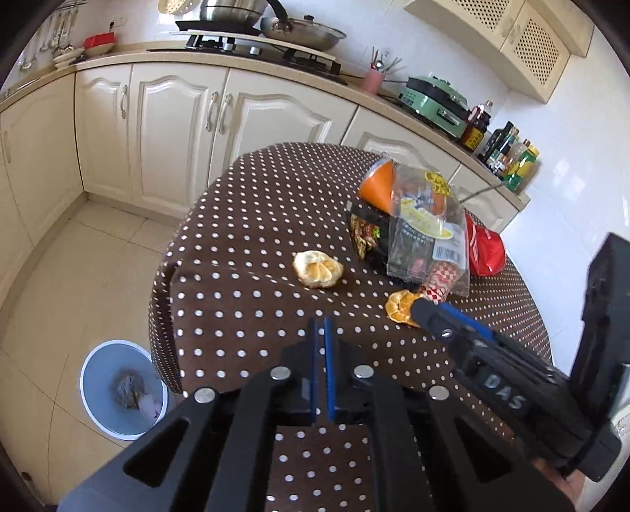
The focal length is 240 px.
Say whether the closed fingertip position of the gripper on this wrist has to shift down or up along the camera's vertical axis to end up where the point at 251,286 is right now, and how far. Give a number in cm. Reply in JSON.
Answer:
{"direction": "up", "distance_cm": 2.0}

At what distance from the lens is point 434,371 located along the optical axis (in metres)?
0.154

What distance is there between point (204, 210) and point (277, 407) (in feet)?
0.556

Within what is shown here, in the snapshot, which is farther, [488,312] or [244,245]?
[488,312]

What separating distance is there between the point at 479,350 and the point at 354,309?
9.4 centimetres

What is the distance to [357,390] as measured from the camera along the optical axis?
7.1cm

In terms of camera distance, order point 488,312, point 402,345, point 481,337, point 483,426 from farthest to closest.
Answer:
point 488,312
point 402,345
point 481,337
point 483,426

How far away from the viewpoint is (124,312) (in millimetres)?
677

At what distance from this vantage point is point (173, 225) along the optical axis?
98.7 cm

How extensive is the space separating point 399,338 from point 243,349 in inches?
4.21

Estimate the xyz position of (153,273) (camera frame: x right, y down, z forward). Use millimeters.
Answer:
(-666, 44, 828)

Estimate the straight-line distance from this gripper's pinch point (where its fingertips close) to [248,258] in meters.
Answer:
0.071

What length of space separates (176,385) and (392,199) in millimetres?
468

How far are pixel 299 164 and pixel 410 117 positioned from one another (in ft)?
1.771

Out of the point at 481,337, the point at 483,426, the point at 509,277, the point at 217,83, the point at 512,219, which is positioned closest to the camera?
the point at 483,426

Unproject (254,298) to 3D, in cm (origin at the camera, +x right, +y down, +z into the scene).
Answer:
(-3.8, 2.2, 14.6)

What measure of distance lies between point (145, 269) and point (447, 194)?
3.409 feet

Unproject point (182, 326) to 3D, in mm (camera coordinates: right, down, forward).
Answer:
(-78, 37, 121)

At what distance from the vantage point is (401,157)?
698mm

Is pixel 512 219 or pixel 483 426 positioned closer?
pixel 483 426

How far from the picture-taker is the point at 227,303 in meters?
0.138

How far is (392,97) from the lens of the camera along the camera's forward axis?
2.990ft

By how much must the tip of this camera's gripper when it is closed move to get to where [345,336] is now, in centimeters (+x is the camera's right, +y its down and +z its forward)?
(1.9, 1.1, 1.7)

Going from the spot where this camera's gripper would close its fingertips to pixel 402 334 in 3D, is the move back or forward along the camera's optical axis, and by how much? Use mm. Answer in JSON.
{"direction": "forward", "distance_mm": 34}

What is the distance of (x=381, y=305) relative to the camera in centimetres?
17.7

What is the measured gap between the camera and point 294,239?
194 mm

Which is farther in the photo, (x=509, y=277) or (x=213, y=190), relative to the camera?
(x=509, y=277)
